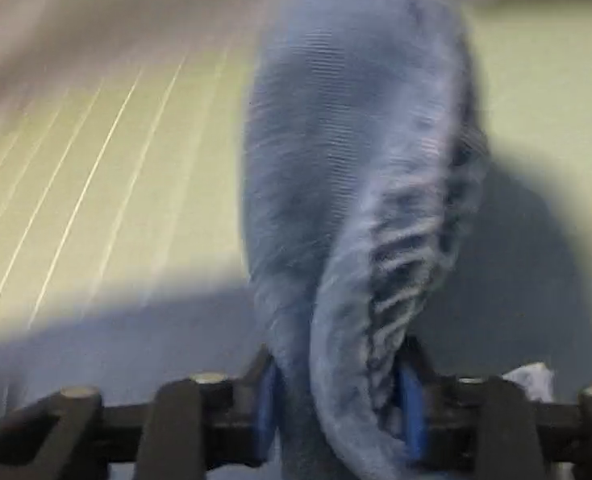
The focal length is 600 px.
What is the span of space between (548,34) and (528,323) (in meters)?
0.245

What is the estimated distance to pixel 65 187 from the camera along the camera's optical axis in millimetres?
372

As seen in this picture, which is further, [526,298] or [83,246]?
[83,246]

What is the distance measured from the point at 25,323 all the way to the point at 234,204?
0.130 metres

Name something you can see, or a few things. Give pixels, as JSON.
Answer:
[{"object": "jeans", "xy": [356, 163]}]

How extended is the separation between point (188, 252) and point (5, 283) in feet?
0.388

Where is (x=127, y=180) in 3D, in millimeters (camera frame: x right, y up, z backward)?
(-104, 35, -358)

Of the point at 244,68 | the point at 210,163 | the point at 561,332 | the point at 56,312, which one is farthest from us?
the point at 244,68

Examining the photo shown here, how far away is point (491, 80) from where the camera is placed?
1.157ft

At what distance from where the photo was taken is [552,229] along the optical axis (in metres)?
0.264

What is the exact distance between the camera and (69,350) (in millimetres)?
270

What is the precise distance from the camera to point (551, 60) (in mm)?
354

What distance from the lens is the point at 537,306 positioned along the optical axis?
0.777 feet

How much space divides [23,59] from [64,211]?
0.769 feet

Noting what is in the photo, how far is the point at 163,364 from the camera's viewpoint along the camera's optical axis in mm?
251

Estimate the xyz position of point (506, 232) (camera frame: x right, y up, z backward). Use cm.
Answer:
(9.8, 0.3, -26.8)

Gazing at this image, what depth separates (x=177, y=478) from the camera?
0.227ft
